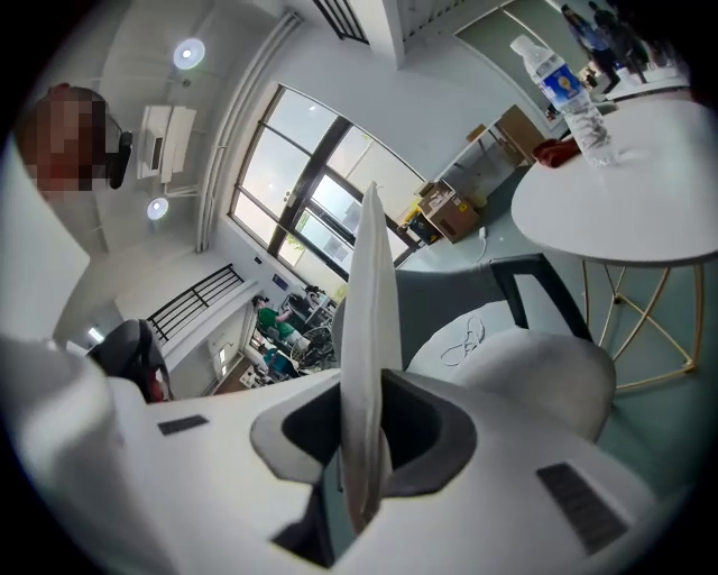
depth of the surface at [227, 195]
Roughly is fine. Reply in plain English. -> 3.1 metres or so.
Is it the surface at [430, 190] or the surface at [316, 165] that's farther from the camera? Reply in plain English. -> The surface at [316, 165] sits farther back.
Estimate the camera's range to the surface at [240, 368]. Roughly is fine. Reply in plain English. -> The surface at [240, 368] sits about 5.4 metres away.
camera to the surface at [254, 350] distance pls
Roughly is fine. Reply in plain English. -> It's roughly 5.6 metres from the lens.
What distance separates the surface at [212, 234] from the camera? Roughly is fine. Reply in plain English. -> The camera is 3.6 metres from the surface at [212, 234].
